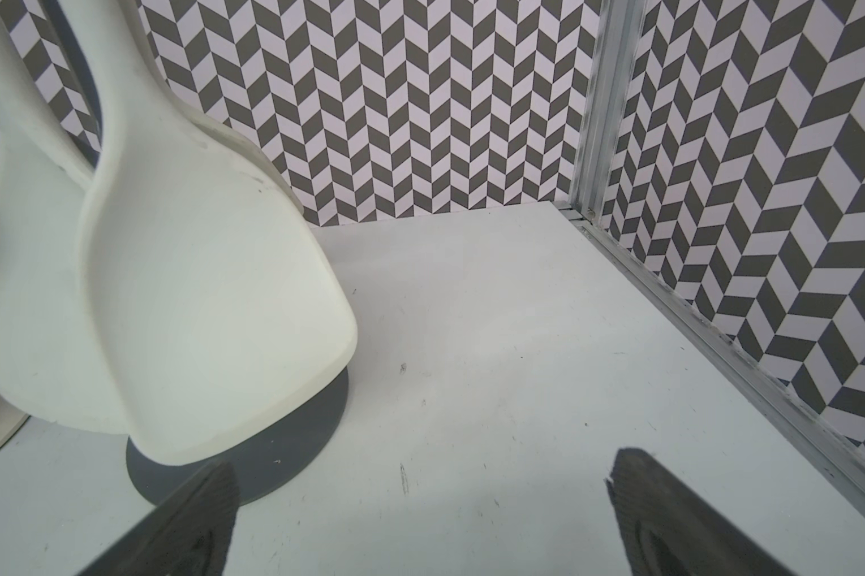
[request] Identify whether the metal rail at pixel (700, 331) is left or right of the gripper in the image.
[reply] Right.
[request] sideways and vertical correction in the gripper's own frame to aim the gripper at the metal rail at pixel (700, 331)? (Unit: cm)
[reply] 26.9 cm right / 11.7 cm down.
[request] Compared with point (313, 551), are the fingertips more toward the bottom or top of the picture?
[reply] Top.
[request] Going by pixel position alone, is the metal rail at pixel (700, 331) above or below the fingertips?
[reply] Above.
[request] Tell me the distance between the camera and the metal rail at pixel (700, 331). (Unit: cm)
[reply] About 32.7 cm.
